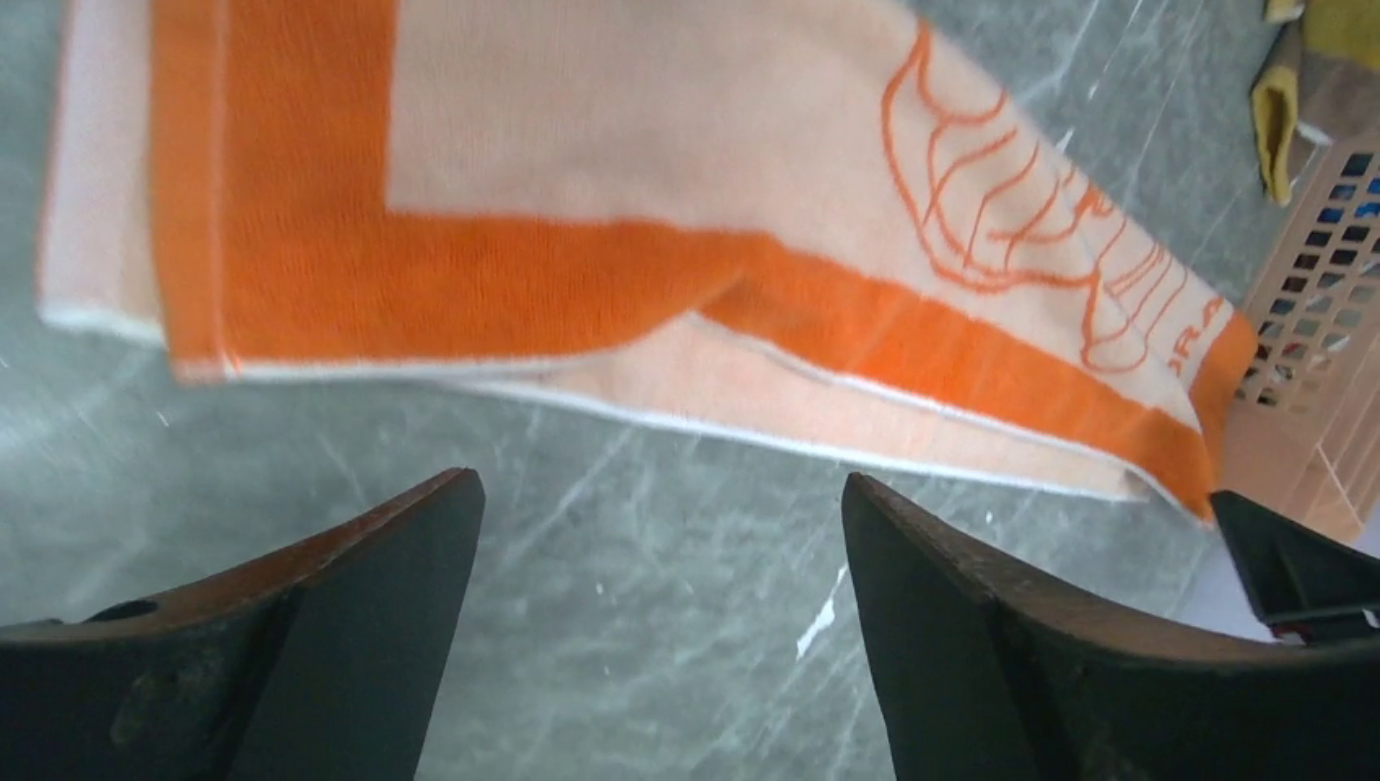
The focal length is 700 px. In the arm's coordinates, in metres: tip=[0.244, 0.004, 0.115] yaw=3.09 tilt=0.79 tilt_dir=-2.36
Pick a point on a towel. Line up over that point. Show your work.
Towel: pixel (707, 215)
Spot straight below the gripper: (511, 371)
Offset right in the image ≈ 0.080 m
Offset up in the image ≈ 0.043 m
Image right, in the arm's axes = (cos(yaw), sin(yaw)) = (cos(3.09), sin(3.09)) = (-0.999, 0.052)
Image up, in the arm's axes = (-sin(yaw), cos(yaw)) = (-0.052, -0.999)
Move = offset right * image right + offset up * image up = 0.080 * (-0.999, 0.052) + 0.043 * (-0.052, -0.999) = (-0.082, -0.039) m
New position = tip + move = (0.244, 0.004) + (-0.082, -0.039) = (0.162, -0.035) m
Distance to move = sqrt((-0.082)^2 + (-0.039)^2) = 0.091 m
Lined up already (within 0.02 m)? 0.091 >= 0.02, so no
